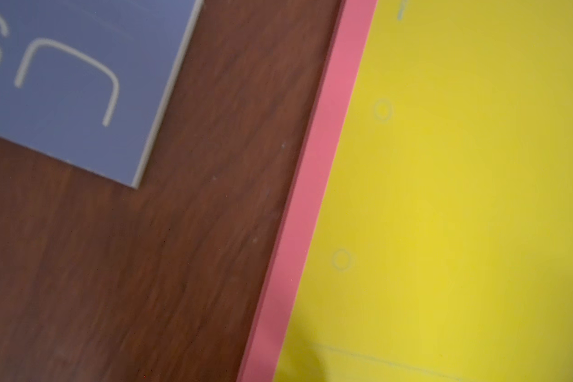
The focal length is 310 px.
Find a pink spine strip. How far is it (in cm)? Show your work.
Location: (304, 206)
Endpoints: (280, 226), (312, 235)
Span in the image = √((312 - 280)² + (235 - 226)²) = 33 px
Physical span ≈ 1.1 cm
Distance = focal length × physical span / span in the image = 310 × 1.1 / 33 = 10.3 cm
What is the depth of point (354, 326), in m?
0.11
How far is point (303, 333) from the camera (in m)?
0.10
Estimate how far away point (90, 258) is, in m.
0.09
